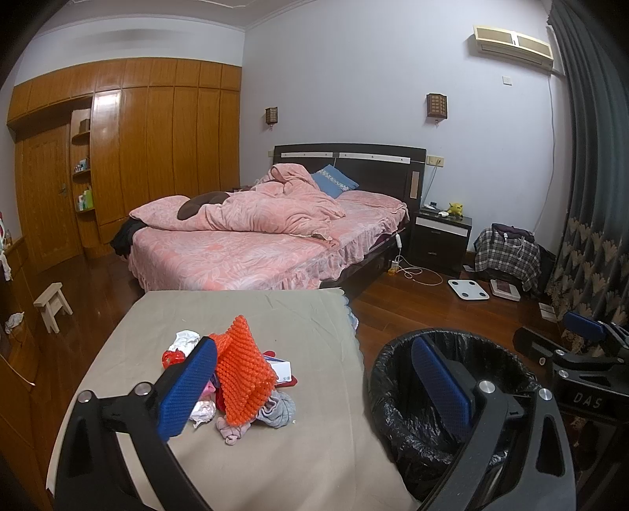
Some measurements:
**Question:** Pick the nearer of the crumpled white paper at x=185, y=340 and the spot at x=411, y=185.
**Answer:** The crumpled white paper at x=185, y=340

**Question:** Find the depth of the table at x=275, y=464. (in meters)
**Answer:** 0.236 m

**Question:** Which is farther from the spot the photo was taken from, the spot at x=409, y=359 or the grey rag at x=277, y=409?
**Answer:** The spot at x=409, y=359

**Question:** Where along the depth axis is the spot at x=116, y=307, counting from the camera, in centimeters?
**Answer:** 134.4 cm

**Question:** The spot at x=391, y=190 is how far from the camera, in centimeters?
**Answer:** 217.5 cm

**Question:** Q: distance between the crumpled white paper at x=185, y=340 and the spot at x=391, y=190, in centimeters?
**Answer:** 222.6 cm

